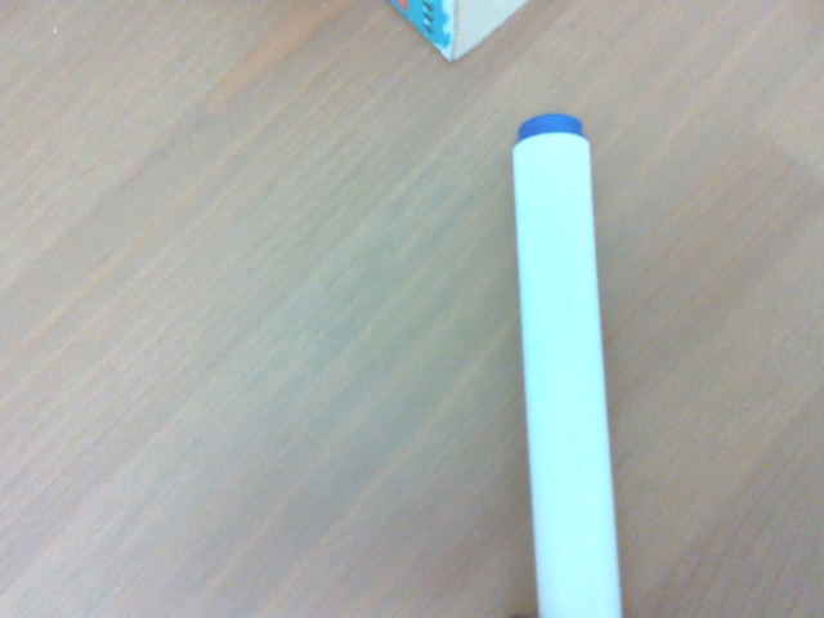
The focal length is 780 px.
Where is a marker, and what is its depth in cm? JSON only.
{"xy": [571, 470], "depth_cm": 13.4}
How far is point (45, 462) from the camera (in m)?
0.160
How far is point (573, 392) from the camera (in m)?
0.135
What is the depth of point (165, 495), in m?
0.157
